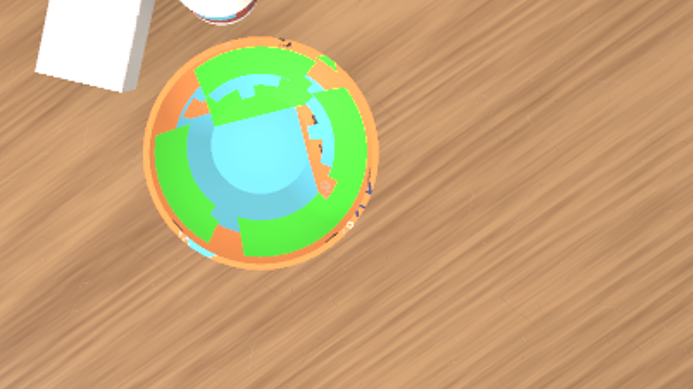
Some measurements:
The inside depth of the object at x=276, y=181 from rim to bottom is 4.9 centimeters.
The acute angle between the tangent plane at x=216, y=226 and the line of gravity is 31 deg.
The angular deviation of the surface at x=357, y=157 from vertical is 25 deg.
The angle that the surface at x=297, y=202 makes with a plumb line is 41 deg.
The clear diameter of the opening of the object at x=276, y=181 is 11.9 centimeters.
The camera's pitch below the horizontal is 77 deg.
